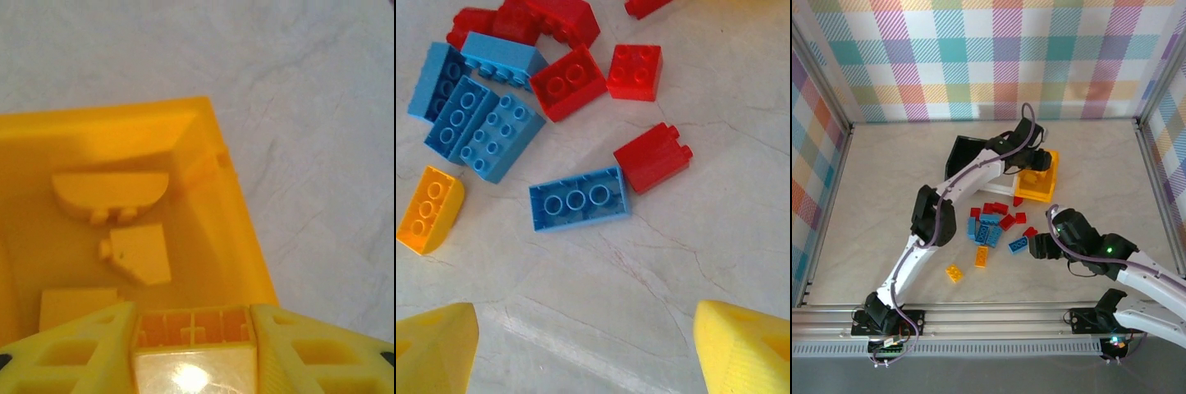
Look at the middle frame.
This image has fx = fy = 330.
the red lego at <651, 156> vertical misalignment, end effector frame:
Up by 0.3cm
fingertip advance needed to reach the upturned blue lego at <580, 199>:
12.5cm
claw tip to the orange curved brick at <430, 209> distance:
20.5cm
